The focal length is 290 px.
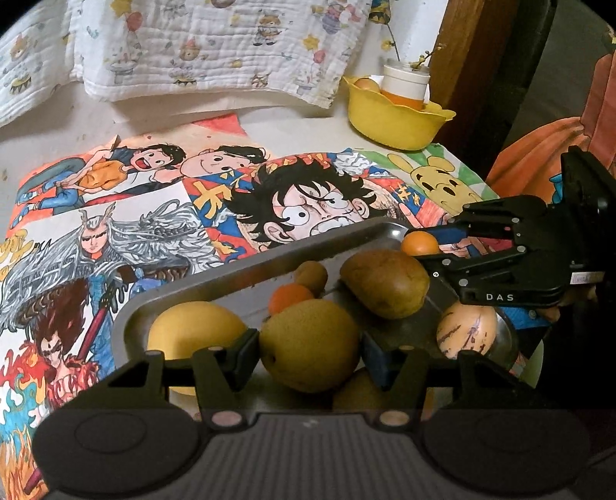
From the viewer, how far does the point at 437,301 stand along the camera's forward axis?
250 millimetres

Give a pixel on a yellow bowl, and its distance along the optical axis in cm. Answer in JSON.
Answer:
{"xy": [393, 119], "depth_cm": 41.3}

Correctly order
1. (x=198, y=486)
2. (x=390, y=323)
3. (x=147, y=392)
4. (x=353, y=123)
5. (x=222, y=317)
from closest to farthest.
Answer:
(x=198, y=486) < (x=147, y=392) < (x=222, y=317) < (x=390, y=323) < (x=353, y=123)

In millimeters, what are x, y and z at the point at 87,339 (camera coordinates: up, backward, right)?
(-53, -154, -161)

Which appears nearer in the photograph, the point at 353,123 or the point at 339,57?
the point at 339,57

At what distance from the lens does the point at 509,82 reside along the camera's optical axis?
474 mm

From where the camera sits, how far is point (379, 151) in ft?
1.528

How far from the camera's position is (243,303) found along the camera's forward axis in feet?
0.695

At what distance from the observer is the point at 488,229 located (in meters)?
0.218

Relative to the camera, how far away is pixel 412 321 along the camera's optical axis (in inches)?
9.07

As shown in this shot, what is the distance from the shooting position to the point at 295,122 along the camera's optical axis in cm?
48.1

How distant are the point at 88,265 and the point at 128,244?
0.142 ft

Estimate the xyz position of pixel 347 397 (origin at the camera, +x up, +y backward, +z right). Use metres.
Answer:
(-0.066, -0.131, 0.018)

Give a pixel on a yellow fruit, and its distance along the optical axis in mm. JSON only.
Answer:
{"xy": [193, 335], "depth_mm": 137}

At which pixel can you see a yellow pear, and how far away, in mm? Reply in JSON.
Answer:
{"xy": [310, 344], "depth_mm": 127}

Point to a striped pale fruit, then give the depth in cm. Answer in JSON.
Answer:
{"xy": [468, 331], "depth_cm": 17.8}

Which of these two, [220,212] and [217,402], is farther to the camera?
[220,212]

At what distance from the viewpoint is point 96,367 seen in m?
0.146

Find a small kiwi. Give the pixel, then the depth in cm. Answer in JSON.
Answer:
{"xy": [311, 273], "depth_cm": 21.7}

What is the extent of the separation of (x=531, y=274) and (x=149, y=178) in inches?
15.48

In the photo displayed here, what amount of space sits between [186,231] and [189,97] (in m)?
0.240

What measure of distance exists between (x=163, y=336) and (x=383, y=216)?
9.89 inches

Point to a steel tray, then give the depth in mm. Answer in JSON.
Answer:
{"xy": [246, 265], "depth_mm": 222}
